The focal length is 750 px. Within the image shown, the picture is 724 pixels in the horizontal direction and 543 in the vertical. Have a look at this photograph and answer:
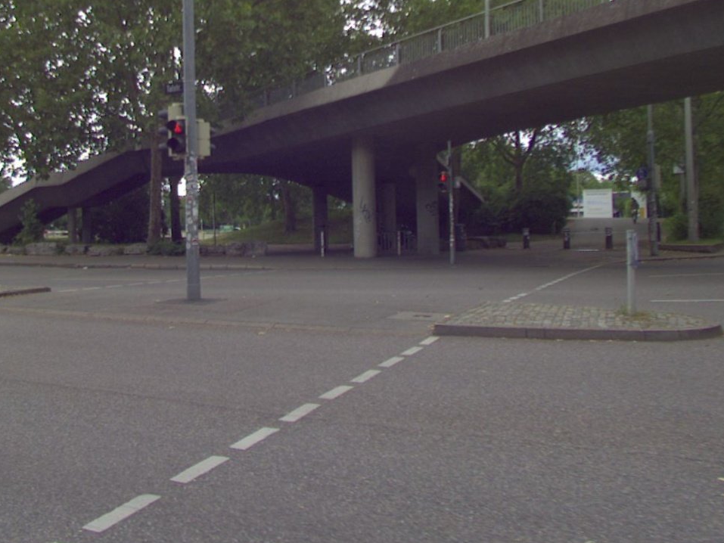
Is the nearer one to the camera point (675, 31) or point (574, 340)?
point (574, 340)

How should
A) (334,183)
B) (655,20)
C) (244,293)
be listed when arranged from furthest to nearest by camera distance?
(334,183) > (655,20) > (244,293)

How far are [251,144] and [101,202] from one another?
33.2 ft

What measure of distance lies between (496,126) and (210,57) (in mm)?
10439

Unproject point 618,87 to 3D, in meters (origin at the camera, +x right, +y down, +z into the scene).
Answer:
(6.96, -5.01, 22.32)

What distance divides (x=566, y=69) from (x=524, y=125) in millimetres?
7024

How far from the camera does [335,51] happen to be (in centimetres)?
3574

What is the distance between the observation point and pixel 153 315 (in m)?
10.7

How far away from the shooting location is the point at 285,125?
27.1 m

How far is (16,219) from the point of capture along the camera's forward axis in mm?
31864

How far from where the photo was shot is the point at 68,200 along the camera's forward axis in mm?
31547

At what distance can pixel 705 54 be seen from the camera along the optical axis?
19.0m

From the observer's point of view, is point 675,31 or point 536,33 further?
point 536,33

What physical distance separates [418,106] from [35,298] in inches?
560

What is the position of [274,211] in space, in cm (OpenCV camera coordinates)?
(-767, -505, 6545)

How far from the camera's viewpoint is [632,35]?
18969 mm

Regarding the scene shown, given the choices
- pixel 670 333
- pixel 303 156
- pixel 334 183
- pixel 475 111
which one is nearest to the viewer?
pixel 670 333

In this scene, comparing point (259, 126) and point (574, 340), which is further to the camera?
point (259, 126)

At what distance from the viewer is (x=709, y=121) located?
37128mm

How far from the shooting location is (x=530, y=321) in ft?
31.3

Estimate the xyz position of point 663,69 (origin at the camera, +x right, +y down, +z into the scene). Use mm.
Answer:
(7407, -4987, 20387)

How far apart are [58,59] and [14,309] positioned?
59.0 ft

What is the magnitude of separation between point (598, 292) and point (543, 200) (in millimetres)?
38249
